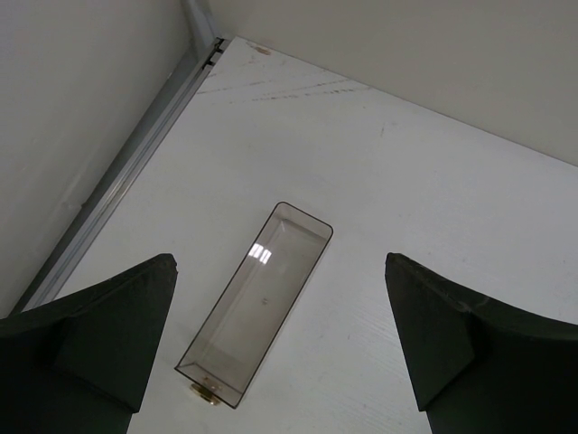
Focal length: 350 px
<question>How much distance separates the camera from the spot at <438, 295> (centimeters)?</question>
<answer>That's 9.6 centimeters.</answer>
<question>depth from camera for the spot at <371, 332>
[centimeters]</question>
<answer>Its depth is about 44.0 centimeters.</answer>
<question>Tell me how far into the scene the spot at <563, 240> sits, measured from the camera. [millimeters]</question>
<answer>Approximately 466 millimeters.</answer>
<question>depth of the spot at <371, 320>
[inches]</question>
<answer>17.5 inches from the camera.</answer>
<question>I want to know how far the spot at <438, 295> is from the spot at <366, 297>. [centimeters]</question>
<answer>I'd say 37.0 centimeters.</answer>
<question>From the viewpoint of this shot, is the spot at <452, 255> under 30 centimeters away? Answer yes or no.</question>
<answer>no</answer>
